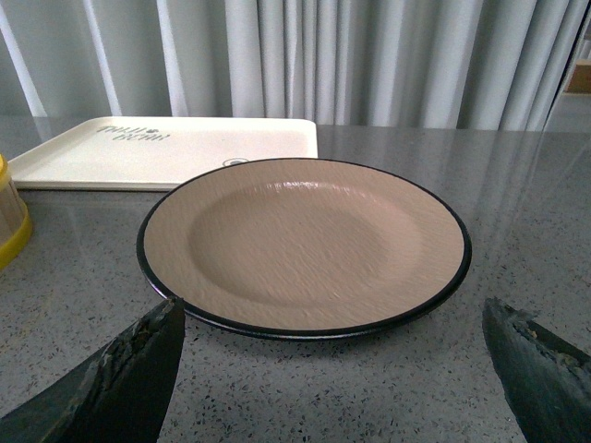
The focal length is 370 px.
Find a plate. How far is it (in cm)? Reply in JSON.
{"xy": [282, 248], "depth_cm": 28.7}
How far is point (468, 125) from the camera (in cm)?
66.5
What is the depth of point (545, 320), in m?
0.246
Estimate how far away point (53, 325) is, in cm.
23.9
